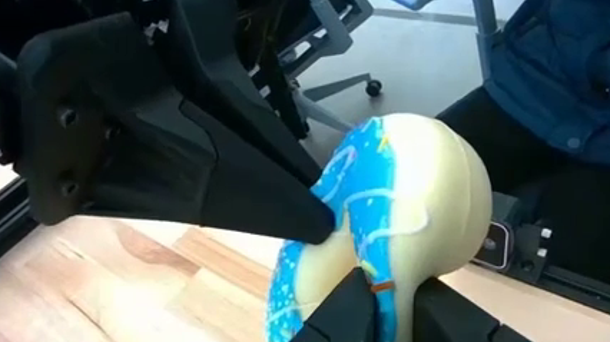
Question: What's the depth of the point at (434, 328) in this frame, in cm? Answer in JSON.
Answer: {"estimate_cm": 7.5}

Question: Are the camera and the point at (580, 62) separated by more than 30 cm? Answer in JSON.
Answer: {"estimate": true}

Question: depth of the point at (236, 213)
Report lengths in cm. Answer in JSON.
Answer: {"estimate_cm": 12.7}

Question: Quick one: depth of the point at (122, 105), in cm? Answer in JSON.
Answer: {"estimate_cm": 11.6}

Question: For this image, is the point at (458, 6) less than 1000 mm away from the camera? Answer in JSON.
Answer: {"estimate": false}

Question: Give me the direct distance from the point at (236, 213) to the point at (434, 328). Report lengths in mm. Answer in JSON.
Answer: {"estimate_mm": 67}

